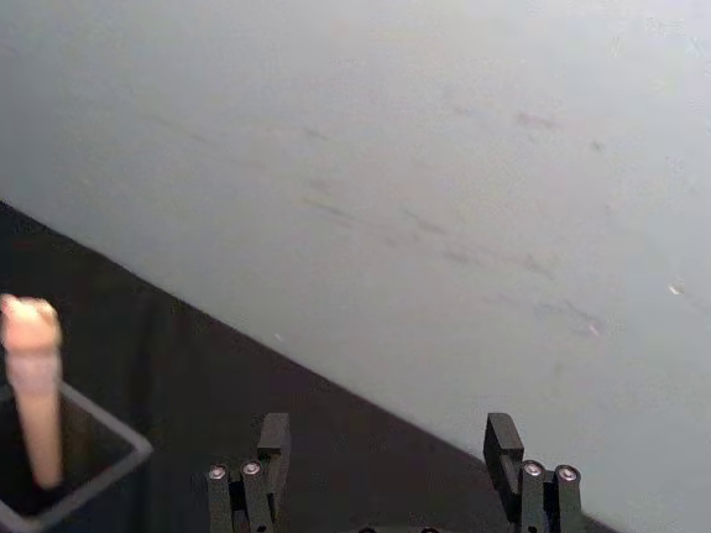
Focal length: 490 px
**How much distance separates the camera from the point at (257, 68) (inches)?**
About 17.7 in from the camera.

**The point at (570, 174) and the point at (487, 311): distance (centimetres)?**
Approximately 12.9 cm.

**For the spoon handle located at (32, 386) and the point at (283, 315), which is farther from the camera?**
The point at (283, 315) is deeper.

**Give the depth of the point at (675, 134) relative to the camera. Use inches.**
Depth: 13.0 in.

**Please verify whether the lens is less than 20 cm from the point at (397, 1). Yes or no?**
no

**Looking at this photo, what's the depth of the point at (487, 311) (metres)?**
0.416 m, roughly.

